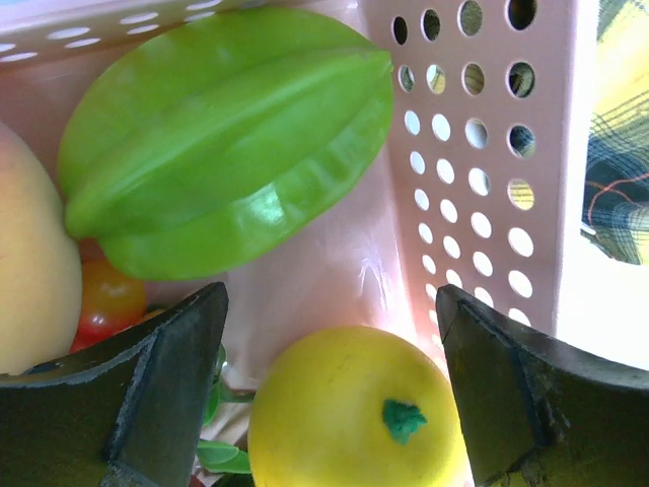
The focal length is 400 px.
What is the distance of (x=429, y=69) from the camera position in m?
0.12

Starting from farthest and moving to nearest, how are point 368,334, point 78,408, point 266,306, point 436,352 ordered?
point 436,352 > point 266,306 > point 368,334 > point 78,408

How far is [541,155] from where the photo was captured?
0.10 metres

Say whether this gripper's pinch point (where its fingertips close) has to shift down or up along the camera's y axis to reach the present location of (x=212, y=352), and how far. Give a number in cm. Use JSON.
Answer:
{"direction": "down", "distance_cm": 1.8}

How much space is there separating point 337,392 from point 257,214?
63mm

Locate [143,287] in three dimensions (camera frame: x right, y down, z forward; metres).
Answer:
(-0.061, 0.014, 0.128)

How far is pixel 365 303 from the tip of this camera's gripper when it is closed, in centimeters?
4.3

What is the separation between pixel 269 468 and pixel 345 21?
15.0 centimetres

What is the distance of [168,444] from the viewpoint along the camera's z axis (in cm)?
10.0

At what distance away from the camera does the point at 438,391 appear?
13.2 centimetres

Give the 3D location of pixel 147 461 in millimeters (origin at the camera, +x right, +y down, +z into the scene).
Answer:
(-41, 49, 89)

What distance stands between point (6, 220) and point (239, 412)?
139mm

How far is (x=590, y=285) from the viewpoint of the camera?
25.7cm

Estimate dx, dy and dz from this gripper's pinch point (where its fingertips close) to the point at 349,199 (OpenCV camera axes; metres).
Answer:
(0.007, -0.038, 0.015)

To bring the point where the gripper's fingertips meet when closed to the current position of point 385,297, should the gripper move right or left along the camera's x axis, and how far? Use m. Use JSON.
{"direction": "right", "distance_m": 0.026}

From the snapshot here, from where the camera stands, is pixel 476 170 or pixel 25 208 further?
pixel 476 170

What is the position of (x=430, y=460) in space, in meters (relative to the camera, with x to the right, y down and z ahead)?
(0.031, 0.066, 0.119)

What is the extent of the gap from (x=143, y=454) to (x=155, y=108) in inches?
3.08

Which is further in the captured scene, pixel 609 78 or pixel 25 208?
pixel 609 78

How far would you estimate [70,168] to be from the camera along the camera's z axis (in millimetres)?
96

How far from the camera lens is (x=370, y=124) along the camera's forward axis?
0.11 metres

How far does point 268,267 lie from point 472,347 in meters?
0.08

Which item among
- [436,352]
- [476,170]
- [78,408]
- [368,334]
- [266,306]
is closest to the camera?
[78,408]

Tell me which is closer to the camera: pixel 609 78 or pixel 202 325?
pixel 202 325

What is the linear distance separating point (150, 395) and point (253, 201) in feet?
0.17

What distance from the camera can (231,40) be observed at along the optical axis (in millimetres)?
97

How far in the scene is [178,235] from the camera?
0.312 ft
